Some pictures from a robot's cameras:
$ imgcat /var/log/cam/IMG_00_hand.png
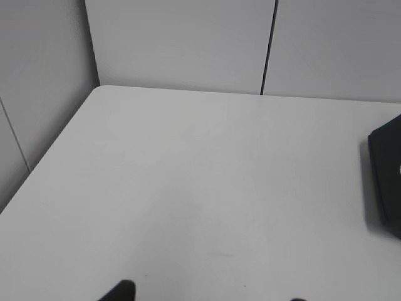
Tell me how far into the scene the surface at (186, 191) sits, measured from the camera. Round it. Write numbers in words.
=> fifty centimetres
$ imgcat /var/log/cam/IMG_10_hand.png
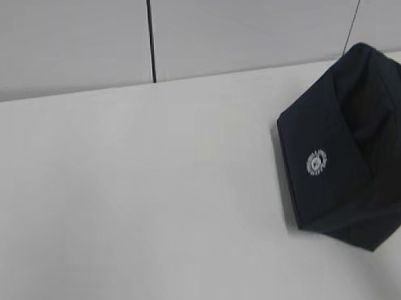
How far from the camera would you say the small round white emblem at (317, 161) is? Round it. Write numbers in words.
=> fifty-three centimetres
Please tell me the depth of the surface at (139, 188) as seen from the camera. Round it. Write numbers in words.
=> sixty-two centimetres
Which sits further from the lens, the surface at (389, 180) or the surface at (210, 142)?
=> the surface at (210, 142)
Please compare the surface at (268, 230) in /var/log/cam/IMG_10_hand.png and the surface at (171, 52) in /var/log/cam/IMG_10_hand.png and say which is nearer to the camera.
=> the surface at (268, 230) in /var/log/cam/IMG_10_hand.png
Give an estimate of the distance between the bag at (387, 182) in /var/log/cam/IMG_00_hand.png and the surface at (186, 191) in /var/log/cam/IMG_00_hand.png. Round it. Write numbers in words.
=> thirty centimetres
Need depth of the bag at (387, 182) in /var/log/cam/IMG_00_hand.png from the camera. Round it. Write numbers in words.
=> forty-five centimetres
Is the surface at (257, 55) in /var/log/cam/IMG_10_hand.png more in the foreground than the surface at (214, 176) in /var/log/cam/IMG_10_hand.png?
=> no
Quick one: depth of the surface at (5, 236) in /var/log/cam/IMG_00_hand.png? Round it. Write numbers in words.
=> forty-four centimetres
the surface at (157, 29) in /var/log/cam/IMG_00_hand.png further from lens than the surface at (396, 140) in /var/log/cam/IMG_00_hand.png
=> yes
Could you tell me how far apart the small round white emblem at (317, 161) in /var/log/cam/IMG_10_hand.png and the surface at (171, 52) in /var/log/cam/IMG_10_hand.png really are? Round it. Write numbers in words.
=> thirty-four centimetres
